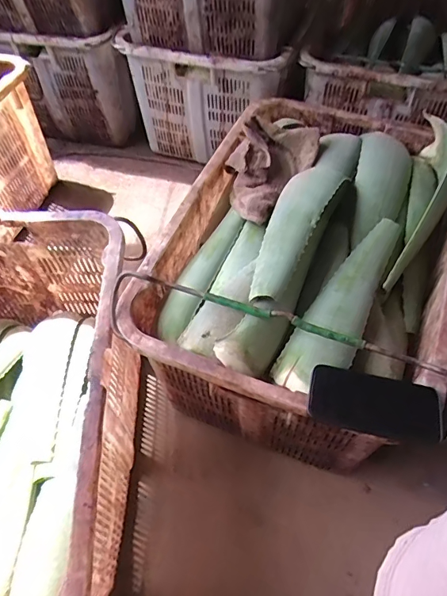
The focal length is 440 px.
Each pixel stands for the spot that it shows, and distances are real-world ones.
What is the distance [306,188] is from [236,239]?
166mm

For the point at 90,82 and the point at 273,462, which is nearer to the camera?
the point at 273,462

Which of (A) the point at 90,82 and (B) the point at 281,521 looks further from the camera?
(A) the point at 90,82

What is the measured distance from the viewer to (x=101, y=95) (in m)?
1.39

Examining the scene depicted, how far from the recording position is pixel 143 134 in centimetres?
149.0

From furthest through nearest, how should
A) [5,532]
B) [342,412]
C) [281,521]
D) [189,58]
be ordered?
[189,58] > [281,521] > [5,532] > [342,412]

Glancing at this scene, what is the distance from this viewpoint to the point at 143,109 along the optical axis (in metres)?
1.39

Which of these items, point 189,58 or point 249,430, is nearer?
point 249,430

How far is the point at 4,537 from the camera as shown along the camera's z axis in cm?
73.3

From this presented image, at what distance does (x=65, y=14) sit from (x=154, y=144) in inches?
16.74

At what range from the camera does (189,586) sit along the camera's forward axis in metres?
0.79

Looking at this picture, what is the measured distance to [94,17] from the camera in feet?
3.97

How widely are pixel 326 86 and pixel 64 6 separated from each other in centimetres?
74.3

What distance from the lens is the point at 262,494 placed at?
2.811 feet

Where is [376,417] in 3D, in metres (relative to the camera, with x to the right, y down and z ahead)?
(0.191, 0.150, 0.556)

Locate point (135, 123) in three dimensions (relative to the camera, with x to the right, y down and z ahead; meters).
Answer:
(-0.295, -0.583, 1.478)

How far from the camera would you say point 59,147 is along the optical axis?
157.4 cm

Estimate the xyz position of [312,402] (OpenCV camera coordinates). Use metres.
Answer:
(0.114, 0.133, 0.565)

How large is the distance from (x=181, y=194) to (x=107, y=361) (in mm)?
703

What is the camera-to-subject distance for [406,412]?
0.56 metres

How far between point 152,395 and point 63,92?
3.351 feet

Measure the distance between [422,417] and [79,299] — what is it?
28.28 inches

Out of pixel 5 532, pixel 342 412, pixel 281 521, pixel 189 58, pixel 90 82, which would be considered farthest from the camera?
pixel 90 82
